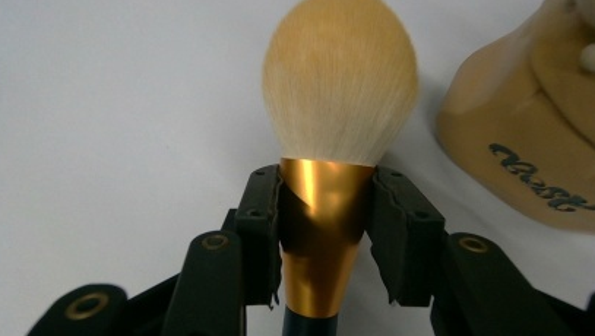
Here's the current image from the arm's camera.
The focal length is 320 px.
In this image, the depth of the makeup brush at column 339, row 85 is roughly 7.2 centimetres.
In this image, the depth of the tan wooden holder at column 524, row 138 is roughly 9.5 centimetres.
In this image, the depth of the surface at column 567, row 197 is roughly 9.9 centimetres.
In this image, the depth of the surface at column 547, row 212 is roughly 11.3 centimetres.
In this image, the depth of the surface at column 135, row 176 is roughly 15.1 centimetres.
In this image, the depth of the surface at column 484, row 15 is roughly 15.3 centimetres.
